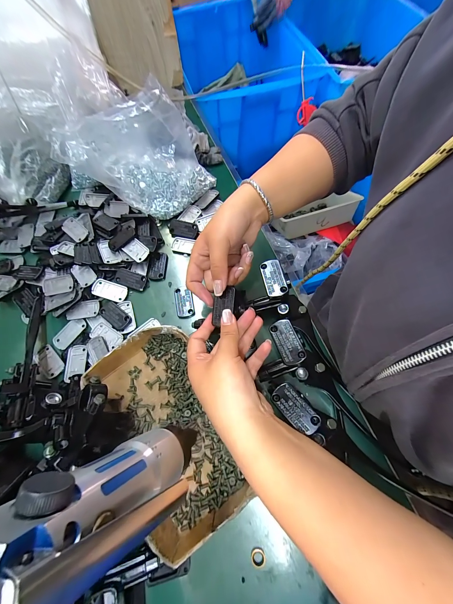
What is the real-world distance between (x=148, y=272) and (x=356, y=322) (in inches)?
12.10

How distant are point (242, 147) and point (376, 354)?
0.736 m

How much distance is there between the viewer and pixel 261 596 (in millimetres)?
247

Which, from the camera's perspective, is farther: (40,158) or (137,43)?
(137,43)

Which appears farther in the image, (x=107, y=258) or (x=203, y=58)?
(x=203, y=58)

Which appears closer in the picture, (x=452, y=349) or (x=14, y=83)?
(x=452, y=349)

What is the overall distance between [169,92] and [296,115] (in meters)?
0.376

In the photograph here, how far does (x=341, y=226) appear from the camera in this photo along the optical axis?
2.368ft

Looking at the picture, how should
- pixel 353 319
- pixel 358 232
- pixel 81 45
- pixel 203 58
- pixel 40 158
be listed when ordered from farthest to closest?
pixel 203 58 → pixel 40 158 → pixel 81 45 → pixel 358 232 → pixel 353 319

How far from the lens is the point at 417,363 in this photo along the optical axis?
0.159 m

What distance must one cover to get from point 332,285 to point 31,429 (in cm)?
44.4

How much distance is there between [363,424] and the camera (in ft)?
0.922

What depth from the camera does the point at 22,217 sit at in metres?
0.409

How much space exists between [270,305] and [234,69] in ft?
3.714

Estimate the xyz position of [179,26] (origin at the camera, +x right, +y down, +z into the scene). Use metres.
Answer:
(-0.145, -0.838, 0.695)

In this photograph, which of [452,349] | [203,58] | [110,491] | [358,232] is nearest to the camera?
[110,491]

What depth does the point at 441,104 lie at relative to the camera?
0.589 feet

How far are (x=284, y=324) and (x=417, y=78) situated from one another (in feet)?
0.797

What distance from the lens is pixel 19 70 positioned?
364mm

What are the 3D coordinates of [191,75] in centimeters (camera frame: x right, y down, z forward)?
(-13.2, -85.9, 86.7)

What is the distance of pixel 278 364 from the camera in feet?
0.944

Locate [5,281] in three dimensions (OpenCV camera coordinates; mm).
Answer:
(-369, -35, 381)

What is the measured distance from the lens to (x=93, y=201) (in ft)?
1.370
